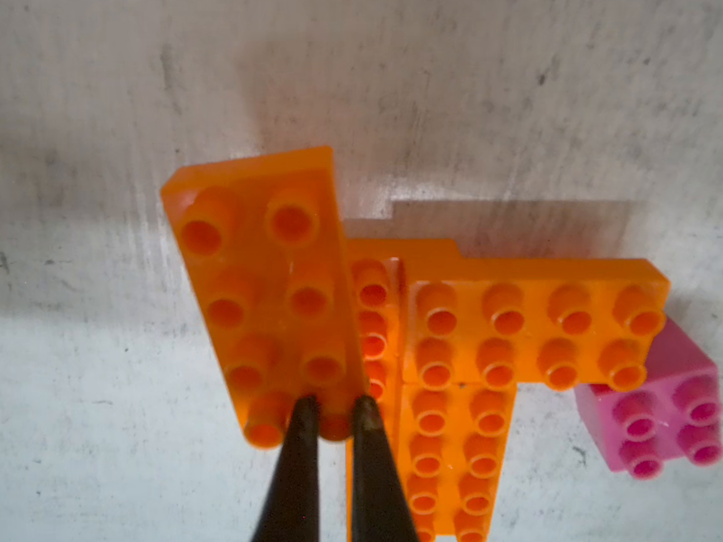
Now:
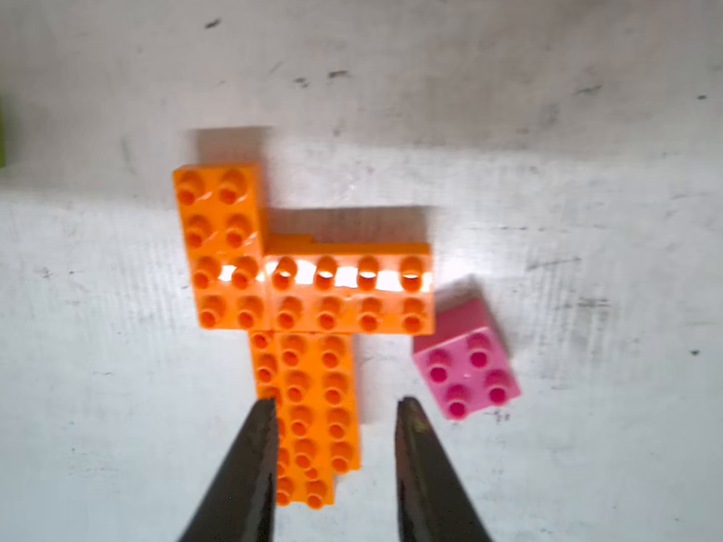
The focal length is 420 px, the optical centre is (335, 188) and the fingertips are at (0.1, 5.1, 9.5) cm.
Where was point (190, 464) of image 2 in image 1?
[216, 507]
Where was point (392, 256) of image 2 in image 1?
[606, 282]
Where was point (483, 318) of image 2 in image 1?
[697, 356]
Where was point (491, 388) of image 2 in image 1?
[703, 445]
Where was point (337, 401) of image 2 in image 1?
[488, 471]
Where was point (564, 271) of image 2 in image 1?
out of view
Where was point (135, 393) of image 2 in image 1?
[144, 426]
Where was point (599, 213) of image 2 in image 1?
out of view
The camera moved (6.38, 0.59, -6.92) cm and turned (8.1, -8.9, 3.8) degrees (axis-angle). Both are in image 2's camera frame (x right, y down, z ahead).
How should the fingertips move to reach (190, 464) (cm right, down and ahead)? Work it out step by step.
Same point in image 1: (216, 507)
Lens distortion: small
Corrected for the turn = (216, 507) rotated by (-8.1, 8.9, -3.8) degrees = (299, 607)
Parallax in y = 607 − 464 = 143 px
Pixels from centre = 607 − 188 = 419 px
Depth = (focal length × move down − pixels from centre × move ahead) / parallax = (420 × 0.59 − 419 × (-6.92)) / 143 = (247.8 − (-2899.48)) / 143 = 3147.28 / 143 = 22.0 cm
Right of the camera ≈ -7.6 cm
Down from the camera ≈ 13.5 cm
From the fingertips = (right, down, depth) − fingertips = (-7.6, 13.5, 22.0) − (0.1, 5.1, 9.5) = (-7.7, 8.4, 12.5) cm
Between the fingers? no
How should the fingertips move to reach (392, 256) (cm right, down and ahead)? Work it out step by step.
Same point in image 1: (606, 282)
Lens distortion: small
Corrected for the turn = (606, 282) rotated by (-8.1, 8.9, -3.8) degrees = (734, 340)
Parallax in x = 734 − 392 = 342 px
Pixels from centre = 734 − 335 = 399 px
Depth = (focal length × move right − pixels from centre × move ahead) / parallax = (420 × 6.38 − 399 × (-6.92)) / 342 = (2679.6 − (-2761.08)) / 342 = 5440.68 / 342 = 15.9 cm
Right of the camera ≈ 2.2 cm
Down from the camera ≈ 2.4 cm
From the fingertips = (right, down, depth) − fingertips = (2.2, 2.4, 15.9) − (0.1, 5.1, 9.5) = (2.1, -2.7, 6.4) cm
Between the fingers? no
